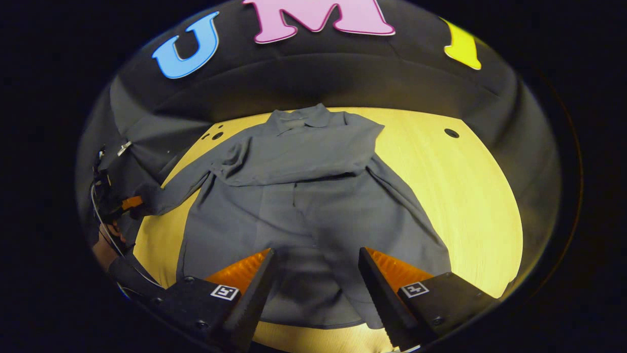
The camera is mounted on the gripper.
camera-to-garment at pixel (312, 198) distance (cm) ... 29.0
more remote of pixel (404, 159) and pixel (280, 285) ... pixel (404, 159)
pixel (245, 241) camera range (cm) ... 24.0
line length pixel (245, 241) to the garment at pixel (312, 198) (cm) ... 14.8
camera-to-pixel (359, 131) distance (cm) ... 39.1
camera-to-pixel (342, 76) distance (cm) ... 40.1
